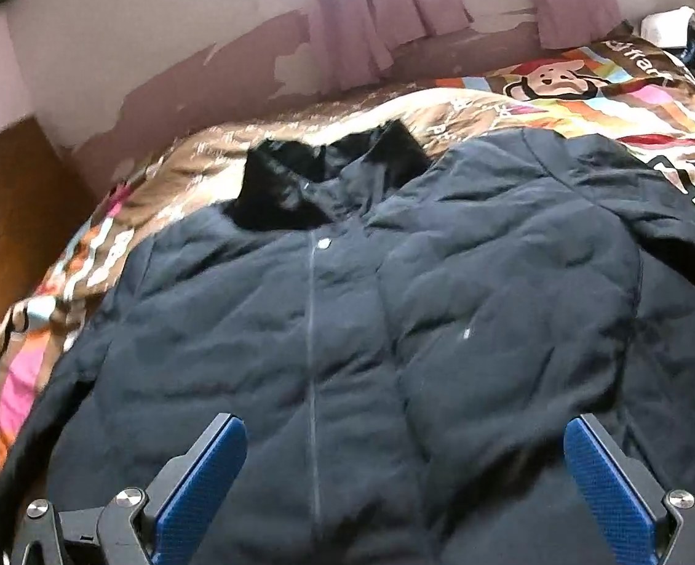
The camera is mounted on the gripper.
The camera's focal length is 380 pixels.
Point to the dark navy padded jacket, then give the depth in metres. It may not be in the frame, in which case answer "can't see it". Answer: (400, 324), 0.232 m
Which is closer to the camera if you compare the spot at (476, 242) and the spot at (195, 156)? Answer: the spot at (476, 242)
